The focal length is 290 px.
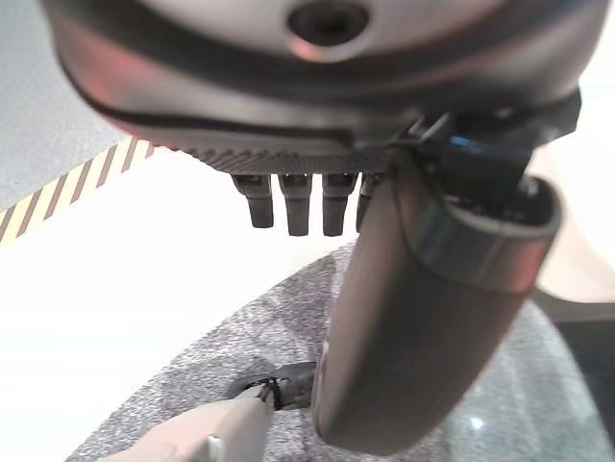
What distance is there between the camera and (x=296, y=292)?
546mm

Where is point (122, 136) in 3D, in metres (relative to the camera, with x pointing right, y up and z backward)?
(-0.443, 0.237, -0.640)

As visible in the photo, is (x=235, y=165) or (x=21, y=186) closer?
(x=235, y=165)

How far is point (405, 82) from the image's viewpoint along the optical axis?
4.8 cm

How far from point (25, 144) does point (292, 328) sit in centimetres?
71.1

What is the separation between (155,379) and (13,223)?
17.46 inches

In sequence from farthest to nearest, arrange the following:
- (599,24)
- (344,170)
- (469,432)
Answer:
(469,432) → (344,170) → (599,24)

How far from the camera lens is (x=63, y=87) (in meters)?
0.67

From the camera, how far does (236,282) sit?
21.52 inches

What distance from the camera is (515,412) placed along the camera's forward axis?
49.4 centimetres

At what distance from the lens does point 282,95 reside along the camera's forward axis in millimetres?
50

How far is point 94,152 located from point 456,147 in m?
0.79

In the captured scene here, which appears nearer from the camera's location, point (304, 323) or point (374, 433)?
point (374, 433)

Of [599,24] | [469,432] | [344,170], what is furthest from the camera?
[469,432]

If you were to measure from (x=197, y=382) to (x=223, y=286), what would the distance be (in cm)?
16.5

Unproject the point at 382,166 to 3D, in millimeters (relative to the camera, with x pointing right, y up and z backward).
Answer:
(13, 17, -64)

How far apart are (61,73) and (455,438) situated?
1.13 metres

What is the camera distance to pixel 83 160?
0.62 metres

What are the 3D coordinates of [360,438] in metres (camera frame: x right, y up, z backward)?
(0.009, -0.044, -0.066)

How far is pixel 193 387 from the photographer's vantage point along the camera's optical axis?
488 millimetres

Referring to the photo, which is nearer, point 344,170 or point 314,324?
point 344,170

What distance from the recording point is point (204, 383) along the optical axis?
49.0 cm

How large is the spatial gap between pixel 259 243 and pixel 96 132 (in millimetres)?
456
